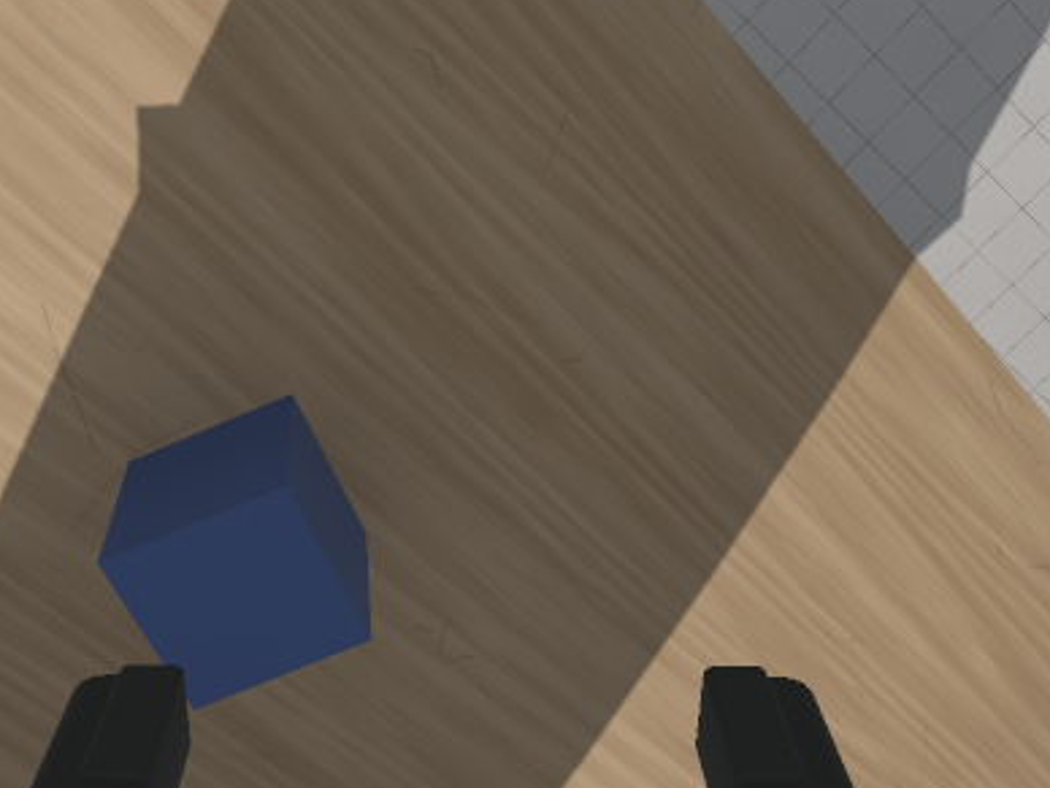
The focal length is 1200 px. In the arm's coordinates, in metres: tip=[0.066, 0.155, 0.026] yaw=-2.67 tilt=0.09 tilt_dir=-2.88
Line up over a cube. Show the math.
Cube: at (239, 553)
Spot straight below the gripper: (402, 383)
Error right in the picture ≈ -0.029 m
Error up in the picture ≈ -0.013 m
Picture right, in the arm's axes = (cos(yaw), sin(yaw)) = (cos(-2.67), sin(-2.67)) = (-0.891, -0.454)
Picture up, in the arm's axes = (-sin(yaw), cos(yaw)) = (0.454, -0.891)
Move = error right × picture right + error up × picture up = -0.029 × (-0.891, -0.454) + (-0.013) × (0.454, -0.891) = (0.020, 0.025) m
Goal = tip + move = (0.066, 0.155) + (0.020, 0.025) = (0.086, 0.180) m
Length of the move = √(0.020² + 0.025²) = 0.032 m
Lined up already (within 0.02 m)? 0.032 ≥ 0.02, so no
